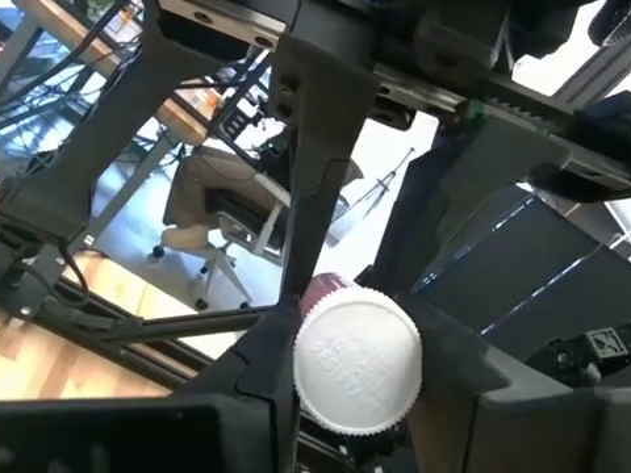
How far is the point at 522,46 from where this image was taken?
122 mm

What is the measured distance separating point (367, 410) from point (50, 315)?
511mm

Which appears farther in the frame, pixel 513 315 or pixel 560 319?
pixel 513 315

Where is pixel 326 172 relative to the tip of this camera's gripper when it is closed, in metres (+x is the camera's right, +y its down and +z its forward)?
(-0.004, -0.038, 0.010)

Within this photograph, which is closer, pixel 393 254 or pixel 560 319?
pixel 393 254

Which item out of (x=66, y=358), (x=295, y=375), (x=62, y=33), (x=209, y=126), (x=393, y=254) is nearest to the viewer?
(x=295, y=375)

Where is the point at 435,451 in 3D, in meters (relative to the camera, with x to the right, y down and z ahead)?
(0.020, 0.036, 0.071)

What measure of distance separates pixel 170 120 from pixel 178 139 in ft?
0.302

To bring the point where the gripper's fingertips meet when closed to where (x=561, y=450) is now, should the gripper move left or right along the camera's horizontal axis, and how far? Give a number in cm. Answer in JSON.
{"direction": "right", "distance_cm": 1.6}

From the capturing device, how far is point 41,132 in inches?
82.19

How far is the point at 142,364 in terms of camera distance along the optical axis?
1.724 ft

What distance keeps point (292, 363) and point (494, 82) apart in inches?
3.97

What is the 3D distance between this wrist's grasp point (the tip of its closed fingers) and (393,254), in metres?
0.036

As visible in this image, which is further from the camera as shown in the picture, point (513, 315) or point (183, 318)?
point (513, 315)

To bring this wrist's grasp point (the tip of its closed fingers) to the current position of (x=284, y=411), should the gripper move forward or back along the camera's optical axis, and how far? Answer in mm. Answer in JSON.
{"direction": "back", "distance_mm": 49}

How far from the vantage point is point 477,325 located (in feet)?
7.993

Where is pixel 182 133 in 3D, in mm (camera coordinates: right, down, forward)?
(-515, -397, 1628)

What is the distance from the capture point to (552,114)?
0.436 feet

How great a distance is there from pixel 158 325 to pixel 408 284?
444 millimetres

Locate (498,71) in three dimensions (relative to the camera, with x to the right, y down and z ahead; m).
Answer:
(0.053, -0.048, 0.125)

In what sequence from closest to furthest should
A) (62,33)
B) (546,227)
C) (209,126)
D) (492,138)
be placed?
(492,138) → (62,33) → (209,126) → (546,227)

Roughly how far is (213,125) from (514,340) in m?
1.870

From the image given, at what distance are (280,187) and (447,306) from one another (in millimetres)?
1263

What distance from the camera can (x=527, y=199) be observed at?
273.9cm

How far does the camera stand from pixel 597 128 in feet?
0.431

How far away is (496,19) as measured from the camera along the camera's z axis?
11.1 centimetres

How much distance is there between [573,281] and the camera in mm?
2276
